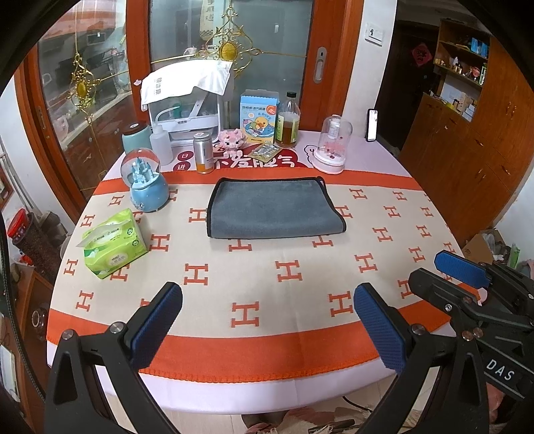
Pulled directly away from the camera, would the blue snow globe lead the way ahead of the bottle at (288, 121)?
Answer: no
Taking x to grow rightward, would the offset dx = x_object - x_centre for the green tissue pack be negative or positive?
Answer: negative
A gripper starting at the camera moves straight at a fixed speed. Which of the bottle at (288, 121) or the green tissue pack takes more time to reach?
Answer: the bottle
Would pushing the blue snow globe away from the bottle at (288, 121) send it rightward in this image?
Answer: no
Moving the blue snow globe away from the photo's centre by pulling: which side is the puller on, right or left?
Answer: left
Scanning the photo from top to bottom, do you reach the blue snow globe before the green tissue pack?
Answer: yes
